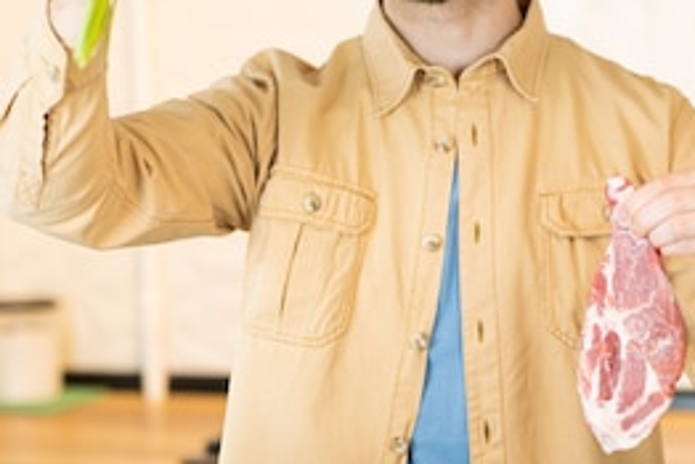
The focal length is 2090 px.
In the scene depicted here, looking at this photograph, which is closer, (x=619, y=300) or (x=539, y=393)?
(x=619, y=300)

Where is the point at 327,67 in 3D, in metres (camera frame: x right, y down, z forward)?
(-0.03, -0.22, 2.83)

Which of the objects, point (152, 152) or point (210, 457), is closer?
point (152, 152)

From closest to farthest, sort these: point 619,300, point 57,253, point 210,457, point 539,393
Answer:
point 619,300
point 539,393
point 210,457
point 57,253

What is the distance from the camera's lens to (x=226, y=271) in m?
4.24

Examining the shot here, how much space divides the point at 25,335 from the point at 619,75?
1.78 meters

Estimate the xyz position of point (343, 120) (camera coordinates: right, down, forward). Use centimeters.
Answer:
(-1, -15, 277)

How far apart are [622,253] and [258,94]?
724 mm

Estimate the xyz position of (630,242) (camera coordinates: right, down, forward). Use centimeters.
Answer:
(30, 1, 220)

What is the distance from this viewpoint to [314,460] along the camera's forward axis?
2626 millimetres

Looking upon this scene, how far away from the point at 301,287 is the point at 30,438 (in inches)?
54.6

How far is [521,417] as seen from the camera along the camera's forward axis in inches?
103

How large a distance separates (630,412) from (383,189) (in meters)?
0.59

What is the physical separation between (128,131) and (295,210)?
271 mm

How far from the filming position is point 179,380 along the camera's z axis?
431cm

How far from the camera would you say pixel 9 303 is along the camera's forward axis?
4305 mm

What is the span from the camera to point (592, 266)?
268cm

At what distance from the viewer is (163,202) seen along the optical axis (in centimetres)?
257

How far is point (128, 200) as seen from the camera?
8.30 feet

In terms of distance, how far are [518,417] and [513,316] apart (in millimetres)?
128

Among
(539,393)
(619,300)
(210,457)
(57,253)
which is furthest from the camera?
(57,253)

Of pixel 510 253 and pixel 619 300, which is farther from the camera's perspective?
pixel 510 253

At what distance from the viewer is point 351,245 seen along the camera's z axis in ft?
8.82
